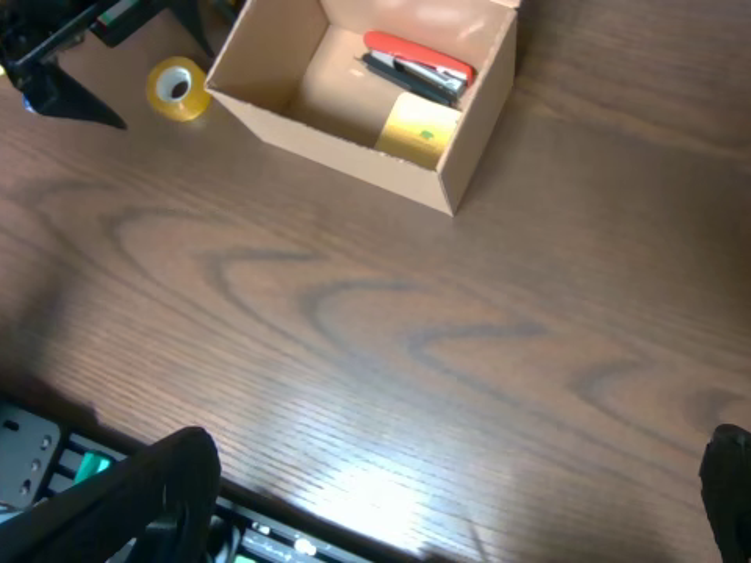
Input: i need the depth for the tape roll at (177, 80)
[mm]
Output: About 469 millimeters.
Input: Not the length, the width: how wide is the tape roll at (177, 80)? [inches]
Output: That'd be about 2.3 inches.
